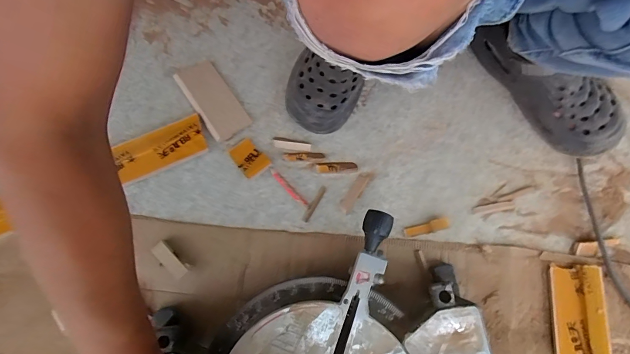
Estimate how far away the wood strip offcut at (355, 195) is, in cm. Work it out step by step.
Edges: (369, 171), (343, 212)
Actual size ~ 8.1 cm
Size in the image = sqrt((369 - 343)**2 + (212 - 171)**2) = 49 px
Focal length ~ 340 px
Distance = focal length * actual size / size in the image = 340 * 8.1 / 49 = 56.2 cm
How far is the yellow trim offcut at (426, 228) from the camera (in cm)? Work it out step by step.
Edges: (404, 234), (448, 221)
Actual size ~ 7.5 cm
Size in the image = sqrt((448 - 404)**2 + (234 - 221)**2) = 46 px
Distance = focal length * actual size / size in the image = 340 * 7.5 / 46 = 55.4 cm
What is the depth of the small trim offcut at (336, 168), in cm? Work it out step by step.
Edges: (315, 167), (358, 167)
Actual size ~ 7.2 cm
Size in the image = 358 - 315 = 43 px
Distance = focal length * actual size / size in the image = 340 * 7.2 / 43 = 56.9 cm
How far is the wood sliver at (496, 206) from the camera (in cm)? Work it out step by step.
Edges: (472, 210), (514, 204)
Actual size ~ 7.1 cm
Size in the image = sqrt((514 - 472)**2 + (210 - 204)**2) = 42 px
Distance = focal length * actual size / size in the image = 340 * 7.1 / 42 = 57.5 cm
